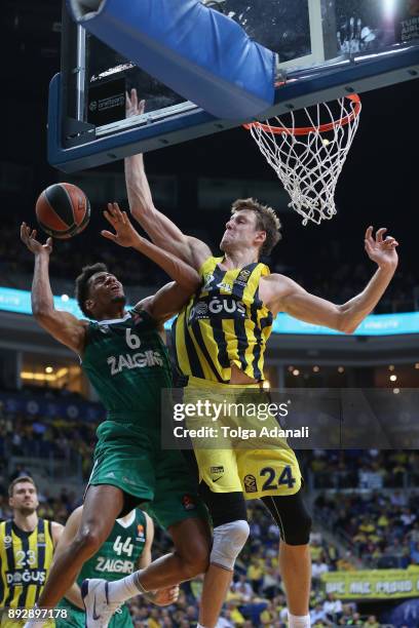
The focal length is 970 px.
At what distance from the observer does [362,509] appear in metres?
20.5

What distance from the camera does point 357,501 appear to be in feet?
68.1

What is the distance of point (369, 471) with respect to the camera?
72.4 ft

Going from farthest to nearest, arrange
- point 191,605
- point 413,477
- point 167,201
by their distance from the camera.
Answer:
point 167,201
point 413,477
point 191,605

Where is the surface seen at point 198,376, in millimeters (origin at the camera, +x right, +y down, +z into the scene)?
(-59, 341, 5305)

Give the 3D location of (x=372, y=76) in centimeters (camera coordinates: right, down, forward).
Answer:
(80, -117, 474)

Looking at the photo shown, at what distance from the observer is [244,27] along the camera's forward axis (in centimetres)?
532

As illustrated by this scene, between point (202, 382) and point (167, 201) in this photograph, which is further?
point (167, 201)

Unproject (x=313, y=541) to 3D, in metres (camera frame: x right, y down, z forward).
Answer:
(1.98, 4.31, 18.33)

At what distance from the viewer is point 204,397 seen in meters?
5.22

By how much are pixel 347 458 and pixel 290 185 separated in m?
17.1

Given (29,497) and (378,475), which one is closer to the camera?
(29,497)

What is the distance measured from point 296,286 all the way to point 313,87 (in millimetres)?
1198

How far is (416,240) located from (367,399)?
59.6 ft

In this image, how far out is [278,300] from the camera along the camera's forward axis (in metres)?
5.57

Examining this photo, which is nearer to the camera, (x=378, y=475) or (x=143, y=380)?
(x=143, y=380)

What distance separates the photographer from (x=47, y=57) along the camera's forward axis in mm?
22453

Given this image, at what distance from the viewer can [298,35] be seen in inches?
204

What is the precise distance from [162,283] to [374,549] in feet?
28.6

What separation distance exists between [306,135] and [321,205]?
63cm

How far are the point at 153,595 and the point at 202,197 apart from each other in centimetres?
2261

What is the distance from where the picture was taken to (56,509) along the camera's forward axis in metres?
17.3

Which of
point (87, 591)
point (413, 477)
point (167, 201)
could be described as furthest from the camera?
point (167, 201)
